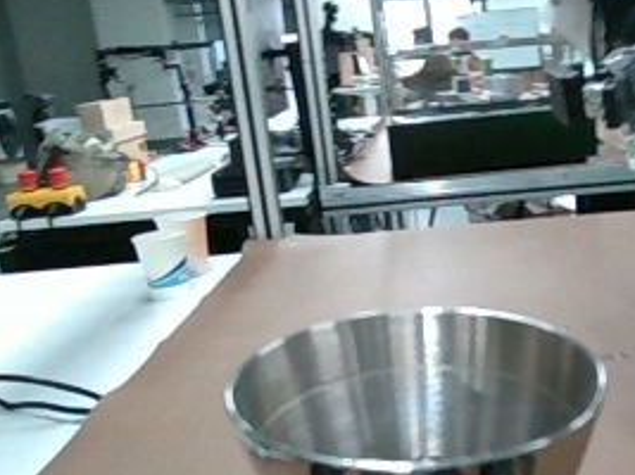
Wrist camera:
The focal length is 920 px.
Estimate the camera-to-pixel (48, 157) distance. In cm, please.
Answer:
232.6
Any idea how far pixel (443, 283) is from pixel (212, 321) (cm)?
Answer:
28.4
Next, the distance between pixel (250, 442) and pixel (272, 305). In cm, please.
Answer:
106.0
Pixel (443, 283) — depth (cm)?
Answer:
116.2
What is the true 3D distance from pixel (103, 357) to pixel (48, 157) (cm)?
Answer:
135.8
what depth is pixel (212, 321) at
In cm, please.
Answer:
112.0
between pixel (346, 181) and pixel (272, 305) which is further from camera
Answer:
pixel (346, 181)
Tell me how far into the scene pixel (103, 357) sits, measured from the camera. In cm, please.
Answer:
105.8
